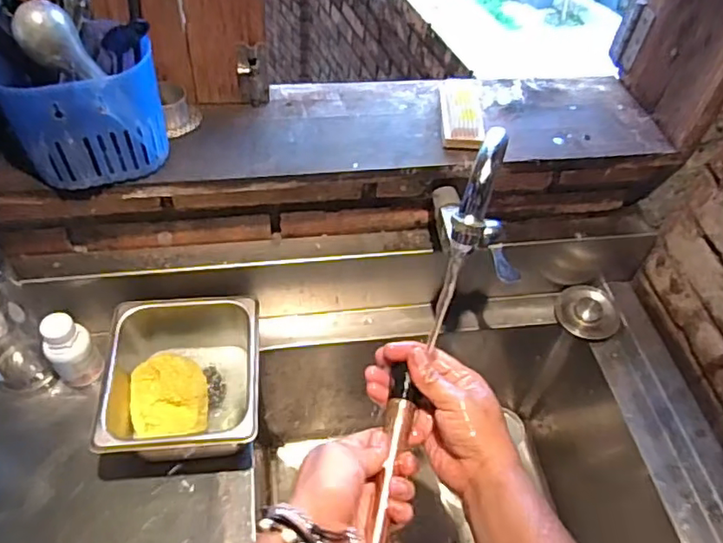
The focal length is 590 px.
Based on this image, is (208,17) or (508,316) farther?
(508,316)

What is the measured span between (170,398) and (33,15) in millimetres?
385

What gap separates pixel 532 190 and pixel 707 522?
0.414 meters

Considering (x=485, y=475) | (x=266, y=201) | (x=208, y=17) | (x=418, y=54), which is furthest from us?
(x=418, y=54)

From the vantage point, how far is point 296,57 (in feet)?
8.324

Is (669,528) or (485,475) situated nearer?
(485,475)

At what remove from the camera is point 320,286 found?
74.0cm

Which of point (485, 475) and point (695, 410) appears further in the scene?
point (695, 410)

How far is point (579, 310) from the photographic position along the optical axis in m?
0.787

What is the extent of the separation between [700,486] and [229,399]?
542mm

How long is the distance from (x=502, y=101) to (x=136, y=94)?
419 millimetres

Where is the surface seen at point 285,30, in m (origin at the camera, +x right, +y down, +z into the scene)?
(-0.327, -1.039, 2.527)

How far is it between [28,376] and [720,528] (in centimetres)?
79.6

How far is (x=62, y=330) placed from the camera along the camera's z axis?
0.635 meters

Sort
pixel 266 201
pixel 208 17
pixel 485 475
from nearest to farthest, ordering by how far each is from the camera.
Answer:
pixel 485 475 < pixel 208 17 < pixel 266 201

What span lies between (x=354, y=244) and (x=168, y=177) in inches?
9.07

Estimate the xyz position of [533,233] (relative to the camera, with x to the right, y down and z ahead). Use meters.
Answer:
(0.217, -0.048, 0.739)

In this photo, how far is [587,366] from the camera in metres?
0.778

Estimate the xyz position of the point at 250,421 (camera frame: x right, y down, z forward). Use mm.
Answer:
(-111, 150, 587)

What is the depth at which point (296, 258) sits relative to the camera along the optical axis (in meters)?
0.707

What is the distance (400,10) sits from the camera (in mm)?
1578

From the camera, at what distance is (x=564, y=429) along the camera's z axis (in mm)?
886

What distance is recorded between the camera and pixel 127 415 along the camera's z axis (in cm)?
63.7
